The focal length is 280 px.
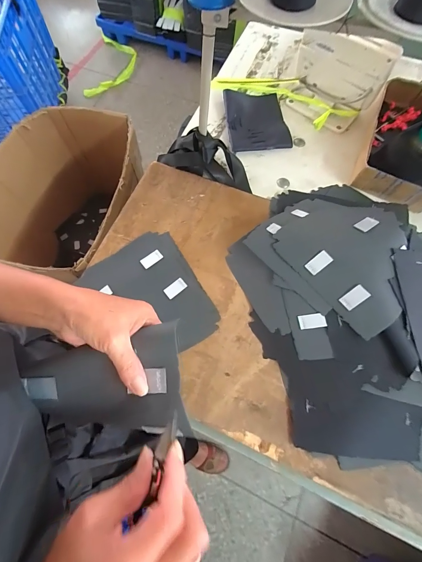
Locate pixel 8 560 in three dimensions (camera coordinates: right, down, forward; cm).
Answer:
(-14.0, 18.9, 20.8)

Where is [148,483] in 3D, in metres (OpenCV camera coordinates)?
(-0.047, 0.143, 0.220)

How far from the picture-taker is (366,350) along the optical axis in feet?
1.41

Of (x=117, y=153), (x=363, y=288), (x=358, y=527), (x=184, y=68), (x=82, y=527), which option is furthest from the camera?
(x=184, y=68)

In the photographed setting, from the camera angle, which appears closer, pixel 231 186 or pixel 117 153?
pixel 231 186

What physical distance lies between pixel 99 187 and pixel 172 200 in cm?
83.1

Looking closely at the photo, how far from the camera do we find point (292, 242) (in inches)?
17.85

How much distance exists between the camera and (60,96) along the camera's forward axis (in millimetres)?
1721

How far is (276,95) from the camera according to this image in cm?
64.2

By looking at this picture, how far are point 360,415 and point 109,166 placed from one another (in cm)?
113.2

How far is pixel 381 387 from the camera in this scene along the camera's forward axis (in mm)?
429

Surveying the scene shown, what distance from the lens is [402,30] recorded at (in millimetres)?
276

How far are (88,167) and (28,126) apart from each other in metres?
0.29

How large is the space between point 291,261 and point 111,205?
0.51 m

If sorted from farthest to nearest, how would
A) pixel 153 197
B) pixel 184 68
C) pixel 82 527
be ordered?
pixel 184 68, pixel 153 197, pixel 82 527

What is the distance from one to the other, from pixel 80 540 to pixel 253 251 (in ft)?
1.25

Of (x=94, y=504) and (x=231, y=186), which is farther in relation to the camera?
(x=231, y=186)

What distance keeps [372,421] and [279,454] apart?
134 millimetres

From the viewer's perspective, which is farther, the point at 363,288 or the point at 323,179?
the point at 323,179

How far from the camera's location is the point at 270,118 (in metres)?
0.62

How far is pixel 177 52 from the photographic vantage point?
1.82 metres

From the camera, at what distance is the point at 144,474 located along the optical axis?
223 mm

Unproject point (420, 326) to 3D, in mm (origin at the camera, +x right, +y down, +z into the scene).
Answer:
(291, 59, 437)
